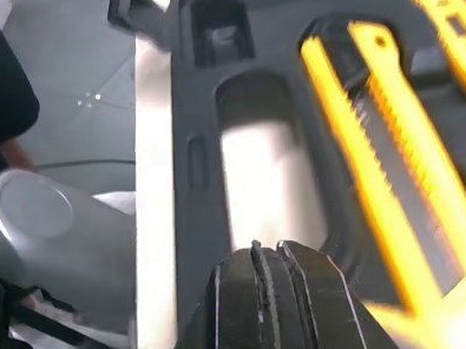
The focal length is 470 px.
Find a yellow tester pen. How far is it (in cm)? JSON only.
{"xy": [447, 276], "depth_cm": 11.4}
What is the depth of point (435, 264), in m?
0.12
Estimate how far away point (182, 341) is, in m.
0.07
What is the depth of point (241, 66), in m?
0.17
